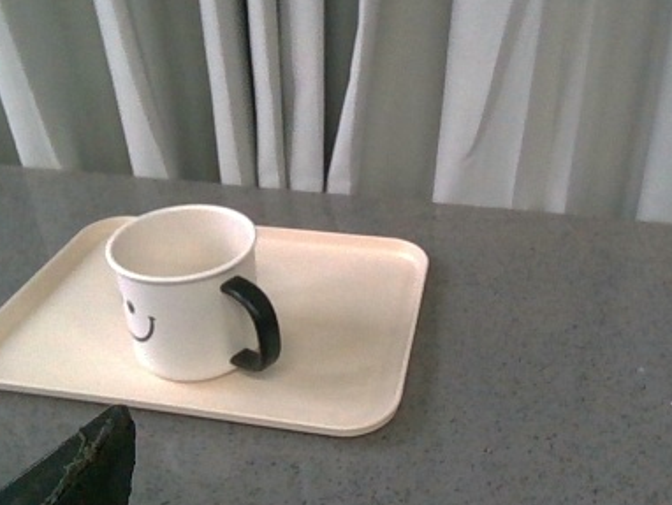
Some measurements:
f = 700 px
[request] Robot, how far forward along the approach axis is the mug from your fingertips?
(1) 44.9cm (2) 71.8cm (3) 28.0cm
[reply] 3
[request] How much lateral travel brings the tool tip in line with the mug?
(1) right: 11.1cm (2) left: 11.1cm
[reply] 2
